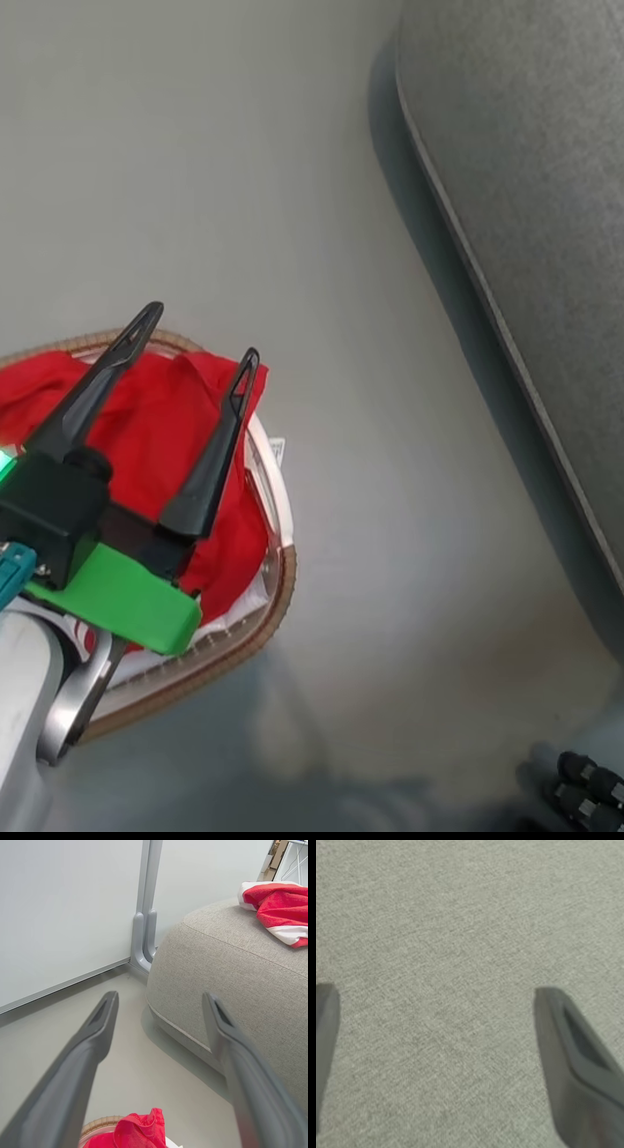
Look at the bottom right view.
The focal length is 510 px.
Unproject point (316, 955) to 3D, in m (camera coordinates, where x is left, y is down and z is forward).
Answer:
(0.068, -0.017, 0.216)

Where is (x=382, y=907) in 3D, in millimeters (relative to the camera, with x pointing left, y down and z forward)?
(45, -44, 254)

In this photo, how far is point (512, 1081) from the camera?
0.216 metres

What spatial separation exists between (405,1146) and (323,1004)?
9.4cm

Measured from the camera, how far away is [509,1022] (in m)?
0.237

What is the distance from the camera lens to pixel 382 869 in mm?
276

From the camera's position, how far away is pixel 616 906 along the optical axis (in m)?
0.352

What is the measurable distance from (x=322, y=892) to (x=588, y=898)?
0.603ft

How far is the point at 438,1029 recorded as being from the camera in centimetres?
21.7

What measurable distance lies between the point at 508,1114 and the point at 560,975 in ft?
0.320

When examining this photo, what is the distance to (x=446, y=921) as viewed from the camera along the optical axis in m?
0.267

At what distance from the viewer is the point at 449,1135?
0.188 meters

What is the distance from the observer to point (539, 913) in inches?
12.13

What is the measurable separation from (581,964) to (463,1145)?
14.2 cm

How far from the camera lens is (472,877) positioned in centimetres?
30.6

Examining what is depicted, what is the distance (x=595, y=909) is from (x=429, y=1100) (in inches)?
7.94

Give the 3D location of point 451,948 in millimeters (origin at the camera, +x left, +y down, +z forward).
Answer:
(9, -23, 253)
